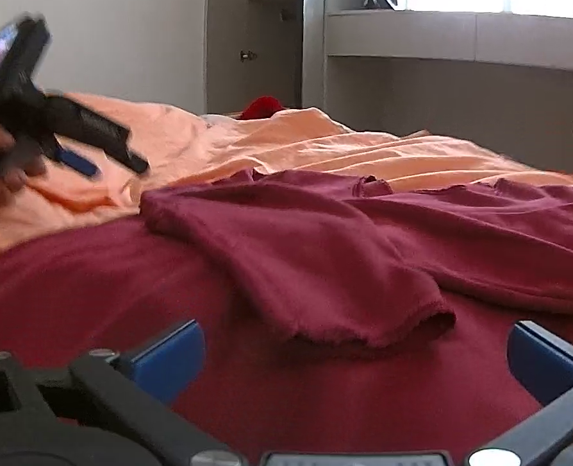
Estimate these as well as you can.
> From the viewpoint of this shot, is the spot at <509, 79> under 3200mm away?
Yes
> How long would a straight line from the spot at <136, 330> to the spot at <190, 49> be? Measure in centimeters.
216.7cm
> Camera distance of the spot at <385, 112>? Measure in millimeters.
2520mm
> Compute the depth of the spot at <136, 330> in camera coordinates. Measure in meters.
0.205m
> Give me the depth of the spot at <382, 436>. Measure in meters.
0.153m
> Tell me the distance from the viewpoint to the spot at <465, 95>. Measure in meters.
2.203m
